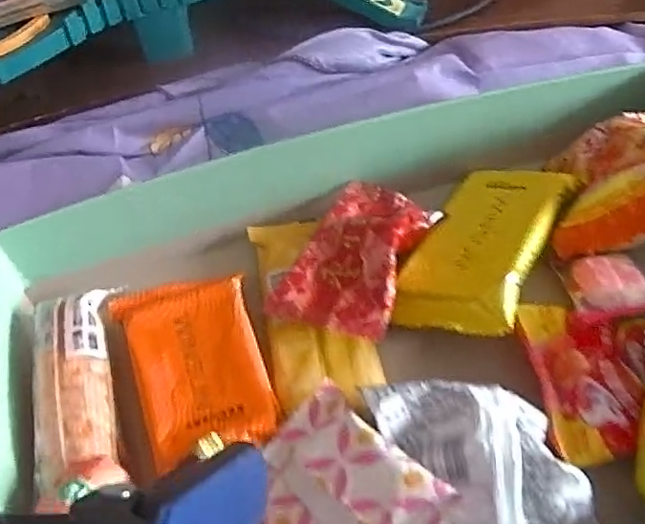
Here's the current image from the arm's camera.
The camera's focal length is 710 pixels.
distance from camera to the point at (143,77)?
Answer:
~50.0 cm.
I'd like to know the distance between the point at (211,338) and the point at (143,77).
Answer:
~25.8 cm.
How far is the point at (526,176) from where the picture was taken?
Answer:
~35.1 cm.
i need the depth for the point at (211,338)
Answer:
~32.1 cm.
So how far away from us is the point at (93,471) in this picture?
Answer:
~27.2 cm.
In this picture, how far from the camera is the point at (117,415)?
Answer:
~31.3 cm.
